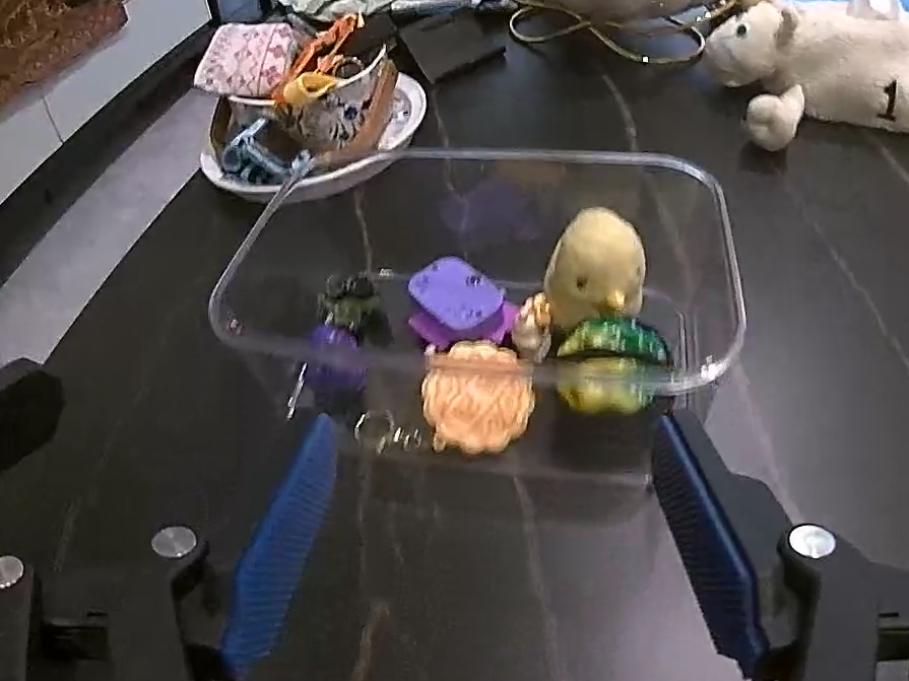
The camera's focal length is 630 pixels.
> Assuming identical actual sizes, which would cover more pixels: the white plush sheep or the yellow chick?
the yellow chick
> For someone facing the lens head-on, which arm, left or right, could reach the white plush sheep without crossing their body?
left
> Which side of the yellow chick, right or left from the camera's view, can a gripper come in from sideways with no risk of bumping the white plush sheep?
left
> If the box drawn around the dark small toy at 350,300 is expanded until it covers the yellow chick too, which vertical edge of the box stays where it was, the left or right one?
left
> In image coordinates where y increases downward, which object has the bigger y value: the white plush sheep or the purple flat toy at 457,300?
the purple flat toy
